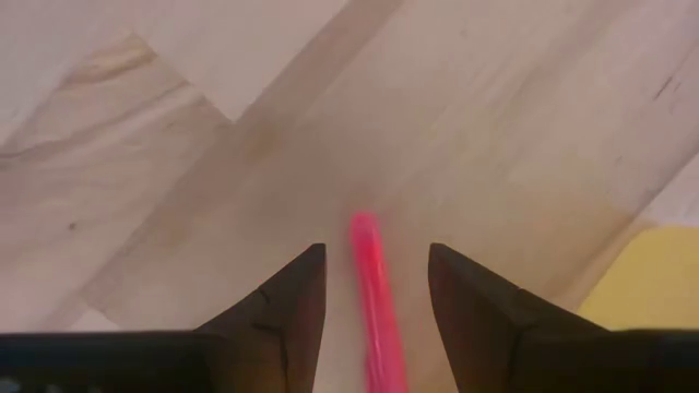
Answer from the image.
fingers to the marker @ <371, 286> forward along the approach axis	11 mm
